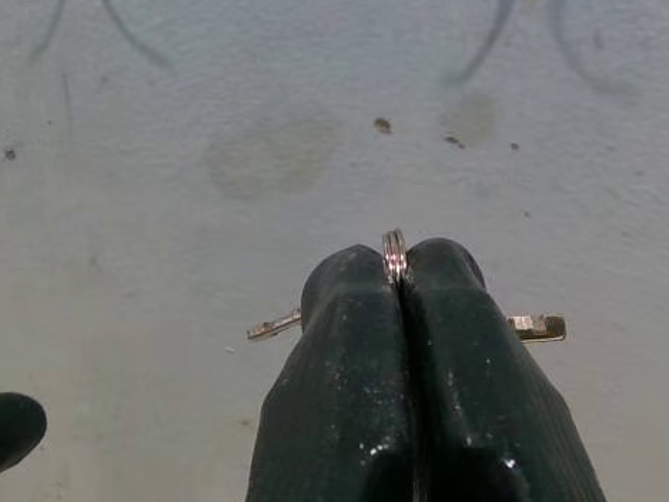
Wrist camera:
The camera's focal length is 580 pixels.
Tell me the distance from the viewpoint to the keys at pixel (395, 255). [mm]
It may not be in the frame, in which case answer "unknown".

99mm.

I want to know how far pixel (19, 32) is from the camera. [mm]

319mm.

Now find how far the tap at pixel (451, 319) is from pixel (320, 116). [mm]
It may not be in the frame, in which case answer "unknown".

unknown

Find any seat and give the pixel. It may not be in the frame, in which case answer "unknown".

unknown

